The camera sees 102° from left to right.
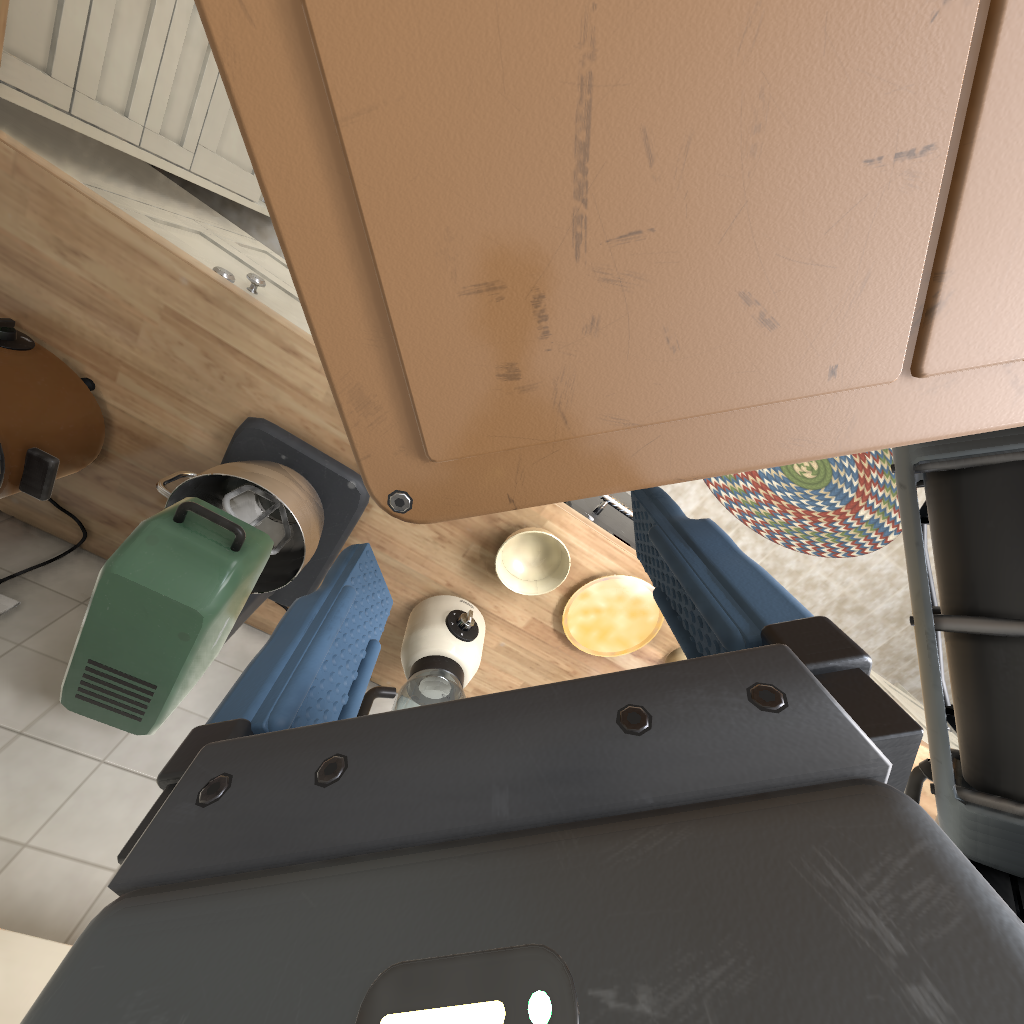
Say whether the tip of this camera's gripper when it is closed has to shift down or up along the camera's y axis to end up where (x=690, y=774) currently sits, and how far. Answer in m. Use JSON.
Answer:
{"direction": "down", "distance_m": 0.017}

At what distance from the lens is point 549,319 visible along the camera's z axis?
0.231 ft

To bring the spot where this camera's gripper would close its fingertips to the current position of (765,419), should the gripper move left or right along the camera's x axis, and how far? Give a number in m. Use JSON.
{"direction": "right", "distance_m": 0.052}

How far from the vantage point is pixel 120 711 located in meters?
0.532

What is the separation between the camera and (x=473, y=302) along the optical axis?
69mm

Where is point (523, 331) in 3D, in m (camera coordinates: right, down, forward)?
(0.002, -0.031, 0.071)

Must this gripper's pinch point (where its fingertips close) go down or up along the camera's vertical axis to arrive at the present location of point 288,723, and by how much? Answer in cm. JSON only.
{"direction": "down", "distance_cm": 3.0}

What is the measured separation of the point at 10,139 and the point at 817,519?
8.128 ft

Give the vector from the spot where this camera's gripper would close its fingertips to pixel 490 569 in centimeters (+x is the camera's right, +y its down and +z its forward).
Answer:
(-4.2, 10.6, 70.4)

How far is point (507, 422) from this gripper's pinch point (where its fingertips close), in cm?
8.1

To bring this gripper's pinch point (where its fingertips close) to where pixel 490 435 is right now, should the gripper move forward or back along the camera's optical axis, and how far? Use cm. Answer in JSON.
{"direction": "back", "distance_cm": 7.4}

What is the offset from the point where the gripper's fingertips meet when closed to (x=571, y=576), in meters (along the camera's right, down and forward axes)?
(0.128, 0.122, 0.713)

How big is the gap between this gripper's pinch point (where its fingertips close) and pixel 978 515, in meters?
0.232

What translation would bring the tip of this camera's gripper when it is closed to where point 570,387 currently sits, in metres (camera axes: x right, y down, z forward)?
(0.013, -0.036, -0.078)

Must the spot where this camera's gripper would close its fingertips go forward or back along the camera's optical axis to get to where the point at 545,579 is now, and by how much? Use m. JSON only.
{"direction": "forward", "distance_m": 0.674}

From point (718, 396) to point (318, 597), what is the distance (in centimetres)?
11.4

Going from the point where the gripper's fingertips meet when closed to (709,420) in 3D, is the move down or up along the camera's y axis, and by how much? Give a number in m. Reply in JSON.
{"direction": "up", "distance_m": 0.031}

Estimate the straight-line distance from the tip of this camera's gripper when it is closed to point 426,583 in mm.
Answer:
752

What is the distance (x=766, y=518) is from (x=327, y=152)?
2.110 meters

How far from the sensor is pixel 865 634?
6.934 ft
